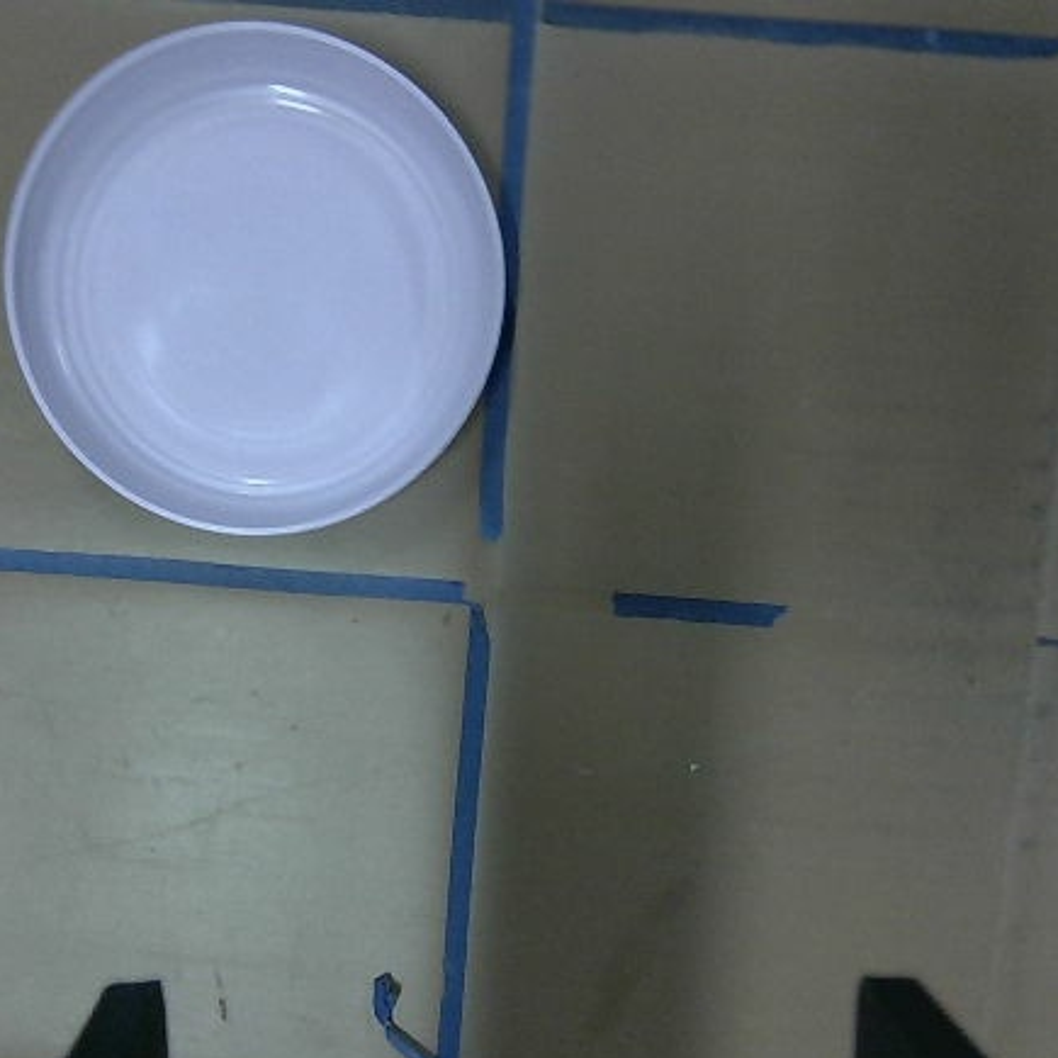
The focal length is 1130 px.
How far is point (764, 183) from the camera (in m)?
0.47
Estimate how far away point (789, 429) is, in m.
0.47
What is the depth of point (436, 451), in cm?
45.6
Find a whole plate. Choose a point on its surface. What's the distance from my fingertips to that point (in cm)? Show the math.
Where the fingertips would meet: pixel (516, 992), depth ≈ 16.0 cm
Whole plate: pixel (256, 273), depth ≈ 46.8 cm
Ahead = object depth - fingertip depth = 46.8 - 16.0 = 30.8 cm
Right of the fingertips ≈ -8.5 cm
Down from the fingertips ≈ -18.7 cm
Distance = sqrt(ahead^2 + right^2 + down^2) = sqrt(30.8^2 + (-8.5)^2 + (-18.7)^2) = 37.0 cm
